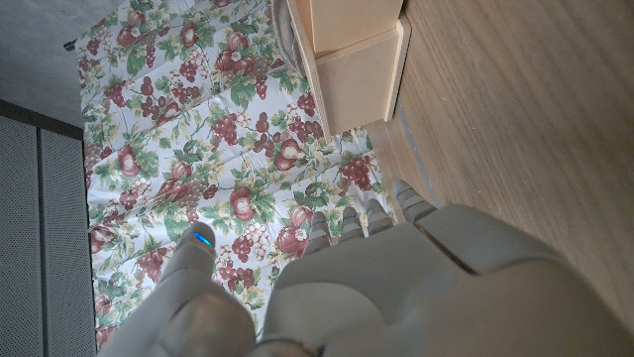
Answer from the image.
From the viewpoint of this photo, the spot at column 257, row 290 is 56 cm away.
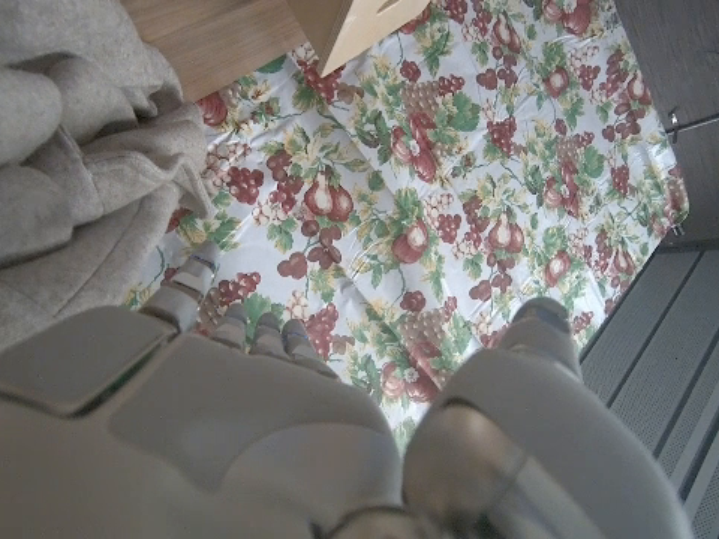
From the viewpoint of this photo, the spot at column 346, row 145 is 61 cm away.
